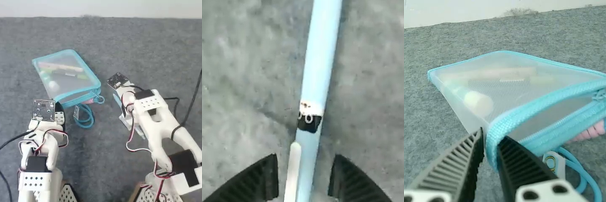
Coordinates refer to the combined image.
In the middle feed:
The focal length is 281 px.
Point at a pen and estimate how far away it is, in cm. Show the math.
Position in the image: (318, 64)
Endpoints: (299, 103), (325, 107)
Size in the image = sqrt((325 - 299)**2 + (107 - 103)**2) = 26 px
True size ~ 1.1 cm
Depth = focal length * true size / size in the image = 281 * 1.1 / 26 = 11.9 cm
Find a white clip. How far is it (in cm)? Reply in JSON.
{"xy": [294, 186], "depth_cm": 13.1}
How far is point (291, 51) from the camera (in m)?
0.117
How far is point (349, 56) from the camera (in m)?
0.117
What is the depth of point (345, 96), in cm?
12.4
